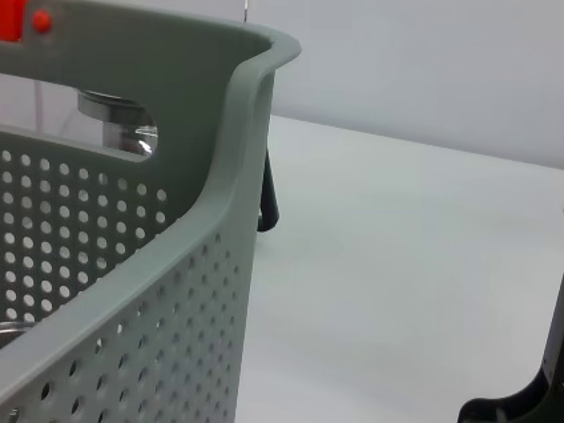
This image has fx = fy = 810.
### How far is point (212, 315) located from point (149, 410)? (in cm) Number only.
5

### Which one is less deep in the scene, point (314, 8) or point (232, 253)?
point (232, 253)

### From the camera's point of view, how much farther is point (273, 413) than point (212, 315)? (in cm) Number only.
14

### Would you say point (149, 410) sits under 11 centimeters away from the camera?
No.

### What's the z-distance of point (478, 49) from the camera? (in cm) Number only.
84

### Tell me how far into the scene point (35, 5) sits, measured from the camera. (in cm) Number only.
34

